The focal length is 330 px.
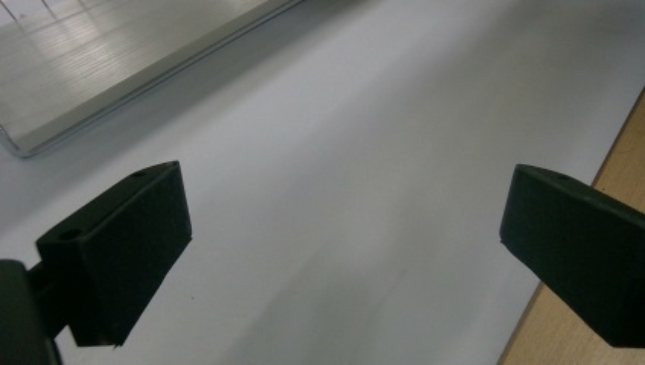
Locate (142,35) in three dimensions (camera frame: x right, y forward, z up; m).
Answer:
(-0.133, 0.242, 0.109)

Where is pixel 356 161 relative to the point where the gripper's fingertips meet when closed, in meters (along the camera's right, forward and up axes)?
(0.009, 0.069, 0.013)

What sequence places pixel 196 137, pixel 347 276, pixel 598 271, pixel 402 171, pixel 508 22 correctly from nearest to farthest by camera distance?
pixel 598 271, pixel 347 276, pixel 402 171, pixel 196 137, pixel 508 22

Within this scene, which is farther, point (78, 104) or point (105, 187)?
point (78, 104)

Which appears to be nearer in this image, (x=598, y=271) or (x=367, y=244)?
(x=598, y=271)

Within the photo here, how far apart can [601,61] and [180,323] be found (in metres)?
0.30

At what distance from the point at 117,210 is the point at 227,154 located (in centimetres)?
12.3

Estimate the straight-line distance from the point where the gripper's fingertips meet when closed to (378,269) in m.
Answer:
0.05

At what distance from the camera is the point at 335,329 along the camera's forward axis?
0.13m

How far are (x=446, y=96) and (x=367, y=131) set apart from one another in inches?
2.33

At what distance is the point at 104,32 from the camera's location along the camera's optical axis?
247 mm

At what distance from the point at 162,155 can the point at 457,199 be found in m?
0.16

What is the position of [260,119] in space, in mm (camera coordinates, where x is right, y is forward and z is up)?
(-38, 204, 39)

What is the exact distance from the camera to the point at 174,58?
227mm

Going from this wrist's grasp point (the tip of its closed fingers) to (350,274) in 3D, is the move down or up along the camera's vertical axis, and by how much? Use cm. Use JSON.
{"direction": "down", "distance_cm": 3.8}

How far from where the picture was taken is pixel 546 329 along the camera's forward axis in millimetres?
127

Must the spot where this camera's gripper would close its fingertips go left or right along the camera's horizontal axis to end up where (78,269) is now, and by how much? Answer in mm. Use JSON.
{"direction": "left", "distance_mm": 55}

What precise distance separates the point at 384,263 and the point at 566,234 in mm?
82

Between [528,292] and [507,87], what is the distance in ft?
0.44

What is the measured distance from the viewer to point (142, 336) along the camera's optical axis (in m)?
0.13

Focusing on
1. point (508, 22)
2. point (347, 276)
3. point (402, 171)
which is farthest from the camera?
point (508, 22)

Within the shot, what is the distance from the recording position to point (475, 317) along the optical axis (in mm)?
130

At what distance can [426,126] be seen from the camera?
19.4 centimetres

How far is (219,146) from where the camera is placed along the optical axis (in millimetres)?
193

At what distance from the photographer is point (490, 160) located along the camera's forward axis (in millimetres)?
177

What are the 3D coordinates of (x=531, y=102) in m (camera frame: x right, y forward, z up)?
(0.128, 0.201, 0.049)

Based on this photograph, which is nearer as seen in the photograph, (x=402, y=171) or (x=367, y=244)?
(x=367, y=244)
